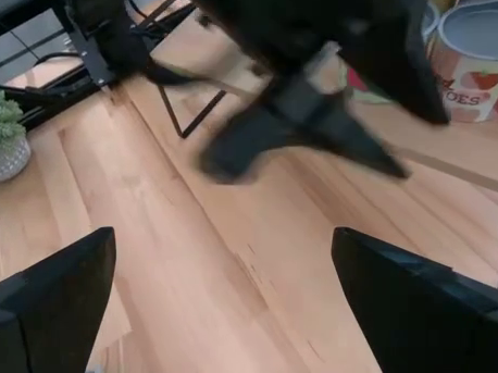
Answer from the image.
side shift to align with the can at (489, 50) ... 17.6 cm right
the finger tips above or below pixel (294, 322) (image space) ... above
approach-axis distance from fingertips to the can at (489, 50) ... 14.1 cm
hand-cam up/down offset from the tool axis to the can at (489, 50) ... 5.4 cm up
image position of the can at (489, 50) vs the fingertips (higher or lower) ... higher
